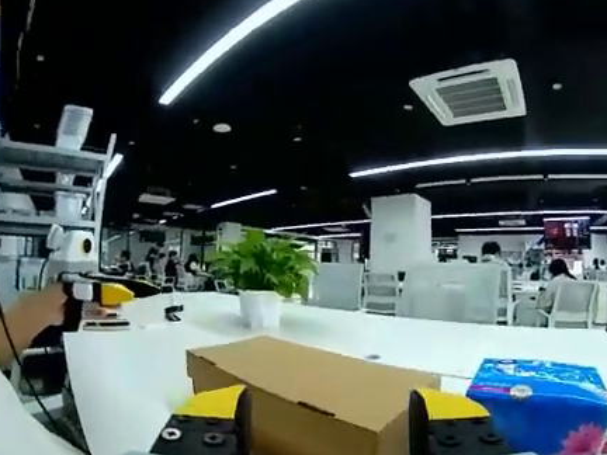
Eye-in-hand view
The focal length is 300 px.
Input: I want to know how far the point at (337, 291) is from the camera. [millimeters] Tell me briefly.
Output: The depth of the point at (337, 291) is 2140 mm.
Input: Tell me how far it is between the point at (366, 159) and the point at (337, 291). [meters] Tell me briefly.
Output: The 3D distance between the point at (366, 159) and the point at (337, 291) comes to 2.654 m.
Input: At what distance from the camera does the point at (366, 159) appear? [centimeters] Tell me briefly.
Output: Relative to the camera, the point at (366, 159) sits at a depth of 423.6 cm.
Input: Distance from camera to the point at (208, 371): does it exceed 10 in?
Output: yes
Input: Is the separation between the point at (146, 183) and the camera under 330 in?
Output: yes
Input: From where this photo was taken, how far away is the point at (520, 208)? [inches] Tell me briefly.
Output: The depth of the point at (520, 208) is 184.0 in.
